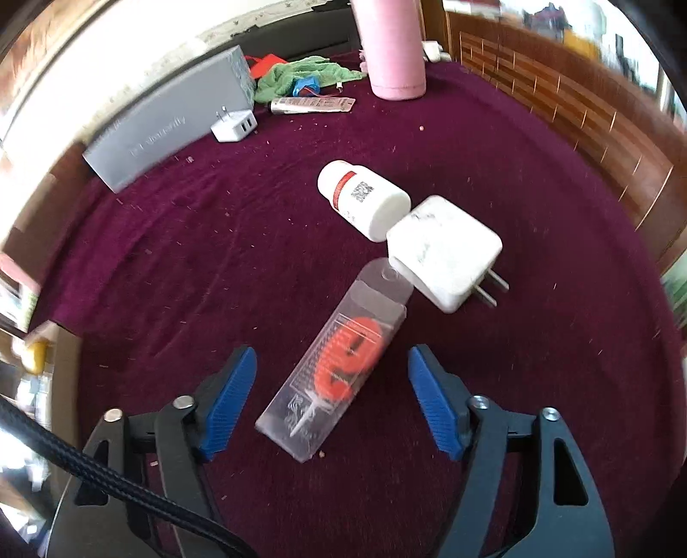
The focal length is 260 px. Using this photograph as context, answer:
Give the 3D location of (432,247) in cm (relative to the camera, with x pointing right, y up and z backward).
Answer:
(4.8, 1.6, -11.7)

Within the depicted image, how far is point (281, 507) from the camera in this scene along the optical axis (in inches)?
3.60

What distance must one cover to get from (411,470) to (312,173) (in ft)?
0.675

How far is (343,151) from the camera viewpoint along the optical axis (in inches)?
8.03

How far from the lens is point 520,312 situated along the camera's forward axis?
4.39 inches

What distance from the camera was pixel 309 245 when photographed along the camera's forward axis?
163 mm

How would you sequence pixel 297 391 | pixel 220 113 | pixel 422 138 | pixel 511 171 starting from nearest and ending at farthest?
pixel 297 391, pixel 511 171, pixel 422 138, pixel 220 113

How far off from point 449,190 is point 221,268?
0.165 m

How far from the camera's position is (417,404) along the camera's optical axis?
0.345 feet

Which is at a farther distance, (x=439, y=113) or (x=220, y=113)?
(x=220, y=113)

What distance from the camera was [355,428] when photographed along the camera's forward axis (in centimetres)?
10.6

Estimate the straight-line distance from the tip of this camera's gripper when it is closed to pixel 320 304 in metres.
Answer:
0.027

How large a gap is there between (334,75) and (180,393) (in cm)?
40.8

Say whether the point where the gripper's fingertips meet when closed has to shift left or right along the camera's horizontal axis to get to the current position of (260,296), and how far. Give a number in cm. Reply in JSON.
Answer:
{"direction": "left", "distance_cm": 4.2}

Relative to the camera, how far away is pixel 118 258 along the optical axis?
21.9 cm

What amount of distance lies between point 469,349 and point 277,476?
11.1 cm

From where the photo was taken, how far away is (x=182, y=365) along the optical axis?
0.463 feet

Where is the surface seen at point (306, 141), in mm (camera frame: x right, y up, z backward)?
(-23, 134, -227)

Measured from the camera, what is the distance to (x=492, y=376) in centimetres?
10.1

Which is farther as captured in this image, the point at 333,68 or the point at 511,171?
the point at 333,68

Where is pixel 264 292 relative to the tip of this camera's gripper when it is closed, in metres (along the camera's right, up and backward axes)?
(-0.040, 0.030, -0.024)

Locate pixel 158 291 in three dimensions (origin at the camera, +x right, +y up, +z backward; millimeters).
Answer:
(-135, -8, -177)

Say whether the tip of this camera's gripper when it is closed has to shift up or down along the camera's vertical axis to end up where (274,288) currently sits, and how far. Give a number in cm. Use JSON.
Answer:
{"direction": "up", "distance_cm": 3.3}

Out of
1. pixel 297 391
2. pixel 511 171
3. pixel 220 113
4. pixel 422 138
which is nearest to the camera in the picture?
pixel 297 391

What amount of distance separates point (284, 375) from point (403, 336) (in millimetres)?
62

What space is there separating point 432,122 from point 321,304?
0.663 feet

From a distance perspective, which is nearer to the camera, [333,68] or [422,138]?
[422,138]
